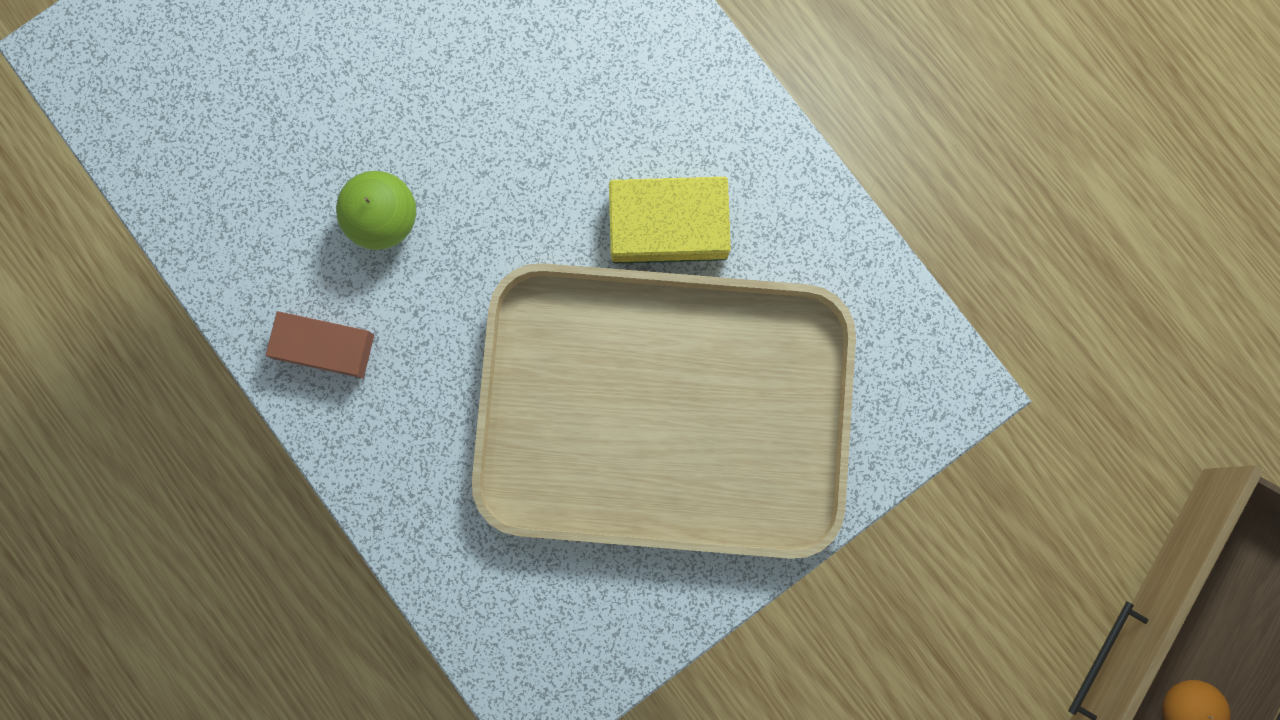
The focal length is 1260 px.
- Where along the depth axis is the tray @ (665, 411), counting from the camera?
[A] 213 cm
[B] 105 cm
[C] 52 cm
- [B] 105 cm
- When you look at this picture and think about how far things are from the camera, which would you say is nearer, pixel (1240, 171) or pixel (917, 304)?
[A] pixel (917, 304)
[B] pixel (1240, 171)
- [A] pixel (917, 304)
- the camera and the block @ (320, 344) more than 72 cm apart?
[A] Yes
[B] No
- [A] Yes
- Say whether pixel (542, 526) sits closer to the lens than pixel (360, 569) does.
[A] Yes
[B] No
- [A] Yes
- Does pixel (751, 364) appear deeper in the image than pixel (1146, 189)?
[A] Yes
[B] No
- [B] No
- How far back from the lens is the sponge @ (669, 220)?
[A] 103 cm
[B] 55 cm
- [A] 103 cm
